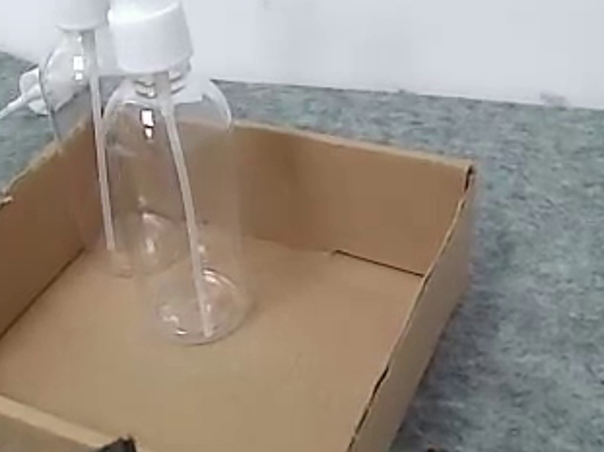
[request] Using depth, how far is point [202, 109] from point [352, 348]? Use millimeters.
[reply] 128 mm
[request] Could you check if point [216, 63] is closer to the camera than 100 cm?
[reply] Yes.
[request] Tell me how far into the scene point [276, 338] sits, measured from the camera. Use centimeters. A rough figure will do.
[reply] Depth: 41 cm.
